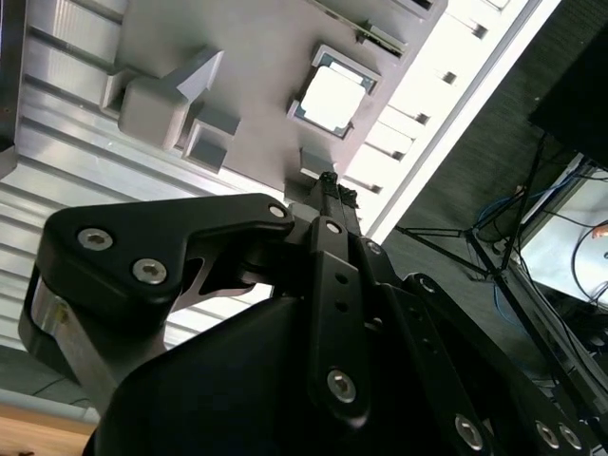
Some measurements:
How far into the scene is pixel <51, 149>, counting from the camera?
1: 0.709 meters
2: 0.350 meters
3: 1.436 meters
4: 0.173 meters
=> 2
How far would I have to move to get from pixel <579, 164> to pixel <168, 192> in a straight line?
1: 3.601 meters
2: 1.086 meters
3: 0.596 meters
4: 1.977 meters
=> 2
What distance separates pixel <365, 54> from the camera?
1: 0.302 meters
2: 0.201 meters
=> 1
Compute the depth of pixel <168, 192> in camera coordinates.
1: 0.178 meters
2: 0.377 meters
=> 2
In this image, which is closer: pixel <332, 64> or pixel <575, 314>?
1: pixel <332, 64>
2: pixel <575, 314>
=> 1
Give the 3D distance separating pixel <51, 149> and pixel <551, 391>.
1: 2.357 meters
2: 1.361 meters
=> 1
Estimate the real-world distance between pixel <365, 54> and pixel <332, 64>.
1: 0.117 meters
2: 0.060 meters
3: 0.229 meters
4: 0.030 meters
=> 4
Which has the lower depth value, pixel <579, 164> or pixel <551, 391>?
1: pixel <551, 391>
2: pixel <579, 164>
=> 2
